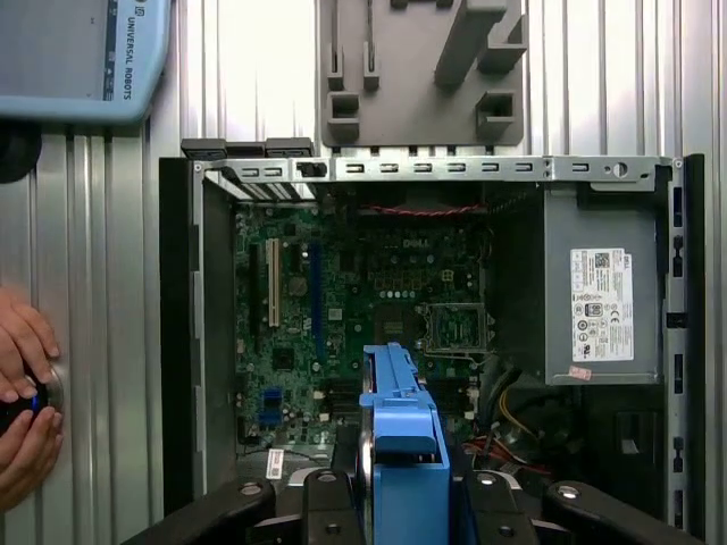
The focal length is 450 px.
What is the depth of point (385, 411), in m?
0.138
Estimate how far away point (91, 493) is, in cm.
46.8
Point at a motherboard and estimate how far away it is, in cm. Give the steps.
Location: (332, 284)
Opposite edges: (237, 329), (486, 329)
Span in pixels = 486 - 237 = 249 px
Real span ≈ 24.3 cm
Distance from the camera = focal length * real span / span in pixels = 450 * 24.3 / 249 = 43.9 cm
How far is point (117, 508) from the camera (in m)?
0.469
